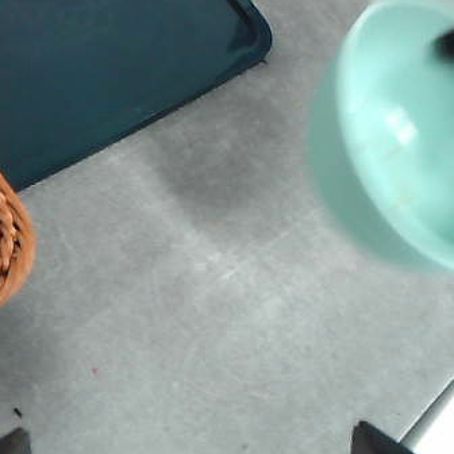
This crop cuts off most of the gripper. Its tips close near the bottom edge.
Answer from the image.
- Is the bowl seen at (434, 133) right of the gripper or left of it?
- The bowl seen at (434, 133)? right.
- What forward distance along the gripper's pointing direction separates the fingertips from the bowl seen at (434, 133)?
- Looks like 7.9 inches.
